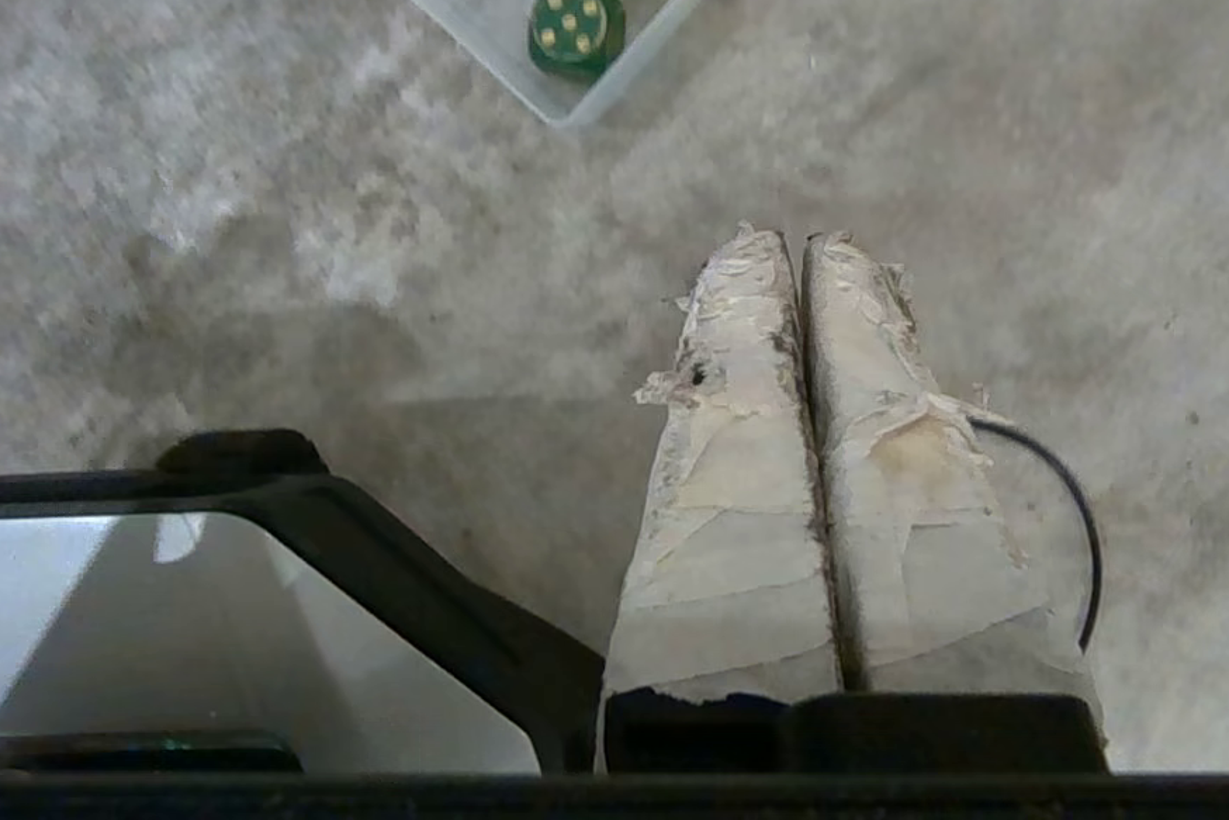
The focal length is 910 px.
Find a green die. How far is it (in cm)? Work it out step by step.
Position in the image: (573, 30)
Endpoints: (530, 18), (623, 42)
Apparent size = √((623 − 530)² + (42 − 18)²) = 96 px
True size ≈ 5.7 cm
Distance from the camera = focal length × true size / apparent size = 910 × 5.7 / 96 = 54.0 cm
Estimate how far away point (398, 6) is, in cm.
60.9
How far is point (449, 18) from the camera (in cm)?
60.6
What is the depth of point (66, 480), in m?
0.386
